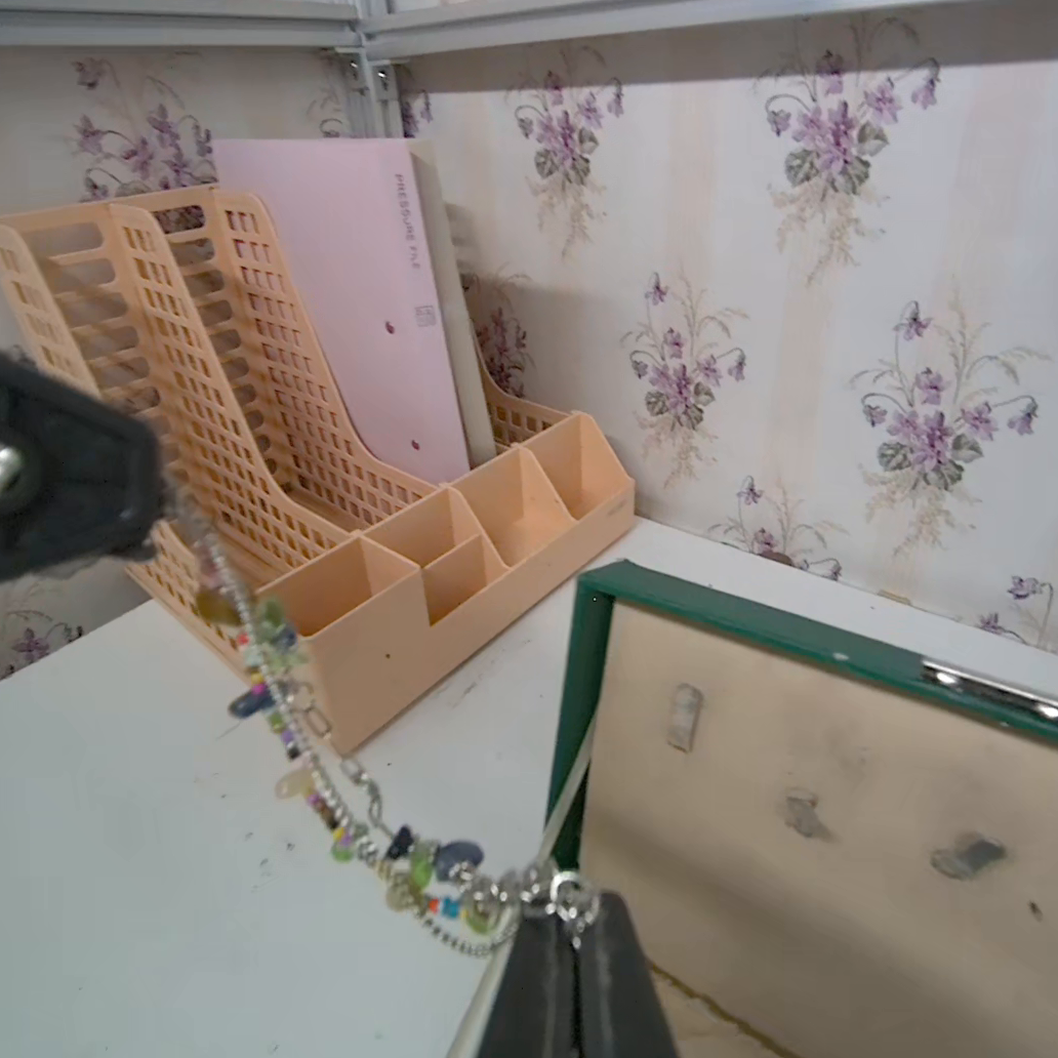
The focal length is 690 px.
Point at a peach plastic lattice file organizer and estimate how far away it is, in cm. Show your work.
Location: (148, 290)
Opposite edges: (159, 192), (500, 629)
Size in the image = sqrt((500 - 159)^2 + (629 - 192)^2) = 554 px
Real size: about 41.8 cm
Depth = focal length * real size / size in the image = 690 * 41.8 / 554 = 52.1 cm
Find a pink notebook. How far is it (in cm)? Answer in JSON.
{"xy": [339, 188], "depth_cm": 45.5}
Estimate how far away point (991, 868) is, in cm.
17.9
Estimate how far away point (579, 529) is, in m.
0.56
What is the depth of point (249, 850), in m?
0.38
